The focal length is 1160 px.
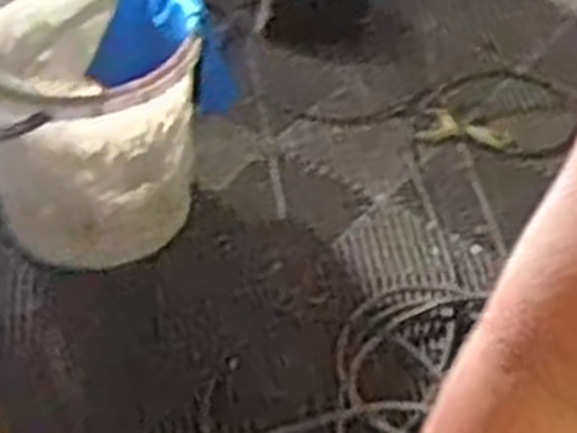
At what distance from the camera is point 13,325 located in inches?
57.14

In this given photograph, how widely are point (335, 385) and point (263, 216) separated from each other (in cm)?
30.1

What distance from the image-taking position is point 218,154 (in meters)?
1.625

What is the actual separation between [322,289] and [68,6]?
19.33 inches

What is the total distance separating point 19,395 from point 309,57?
2.330 ft

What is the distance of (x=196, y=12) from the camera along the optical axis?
142.6 cm

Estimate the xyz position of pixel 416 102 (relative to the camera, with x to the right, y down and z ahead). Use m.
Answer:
(0.193, -0.173, 1.752)

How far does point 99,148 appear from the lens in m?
1.351

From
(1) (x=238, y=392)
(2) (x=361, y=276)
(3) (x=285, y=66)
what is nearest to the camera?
(1) (x=238, y=392)

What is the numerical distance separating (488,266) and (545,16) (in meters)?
0.611

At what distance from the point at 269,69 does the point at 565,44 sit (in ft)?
1.636

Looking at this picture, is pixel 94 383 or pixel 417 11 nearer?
pixel 94 383

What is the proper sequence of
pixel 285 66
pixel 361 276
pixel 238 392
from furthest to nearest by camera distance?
pixel 285 66 → pixel 361 276 → pixel 238 392

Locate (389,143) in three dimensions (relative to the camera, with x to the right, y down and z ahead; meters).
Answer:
(0.148, -0.107, 1.693)

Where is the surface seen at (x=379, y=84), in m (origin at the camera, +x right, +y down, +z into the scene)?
(0.138, -0.201, 1.761)

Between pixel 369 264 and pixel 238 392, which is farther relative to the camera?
pixel 369 264

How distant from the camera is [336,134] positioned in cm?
169.6

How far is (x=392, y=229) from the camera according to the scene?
1570mm

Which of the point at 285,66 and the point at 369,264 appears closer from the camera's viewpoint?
the point at 369,264

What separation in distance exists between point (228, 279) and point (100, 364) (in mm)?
198

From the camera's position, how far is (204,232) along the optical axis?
1550 mm

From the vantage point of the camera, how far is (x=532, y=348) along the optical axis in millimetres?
333

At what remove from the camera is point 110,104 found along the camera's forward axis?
1.306 metres
